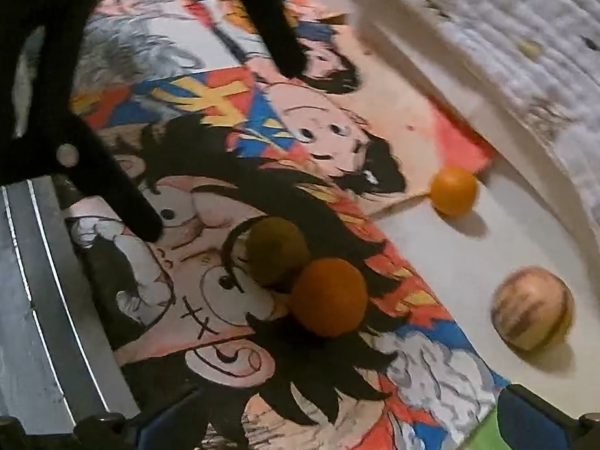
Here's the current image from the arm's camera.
Suppose the picture is rotated 270 degrees counterclockwise. Is the small orange fruit at (453, 192) then in the bottom or top half?
(A) top
(B) bottom
Answer: B
A tool is carried from the orange round fruit at (329, 296) straight over to the small orange fruit at (453, 192). Does it head right or left in the picture?
(A) right
(B) left
Answer: A
When painting this scene from back to front, would the small orange fruit at (453, 192) be painted after the orange round fruit at (329, 296)?
(A) yes
(B) no
Answer: B
In the camera image, which one lacks the other on its right side: the striped tan fruit at (530, 308) or the orange round fruit at (329, 296)?
(A) the striped tan fruit
(B) the orange round fruit
Answer: A
